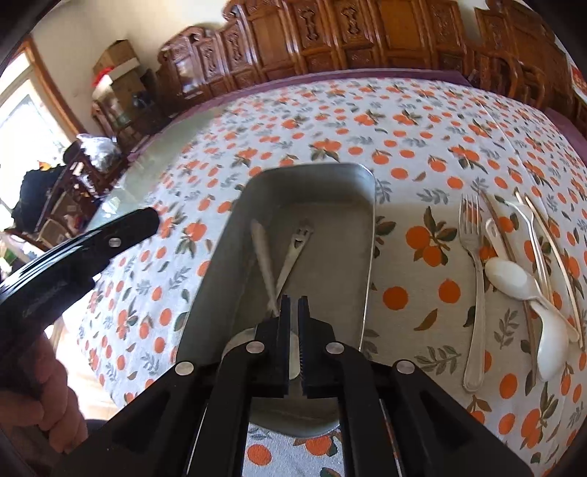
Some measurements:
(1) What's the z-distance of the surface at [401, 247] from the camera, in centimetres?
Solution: 18.8
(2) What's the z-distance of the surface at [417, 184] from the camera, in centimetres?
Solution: 22.0
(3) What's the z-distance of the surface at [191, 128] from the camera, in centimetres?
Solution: 58.6
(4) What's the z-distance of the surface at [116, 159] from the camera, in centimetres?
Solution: 123.9
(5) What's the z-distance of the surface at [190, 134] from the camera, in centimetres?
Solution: 55.2
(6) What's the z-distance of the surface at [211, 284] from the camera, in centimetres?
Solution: 17.1
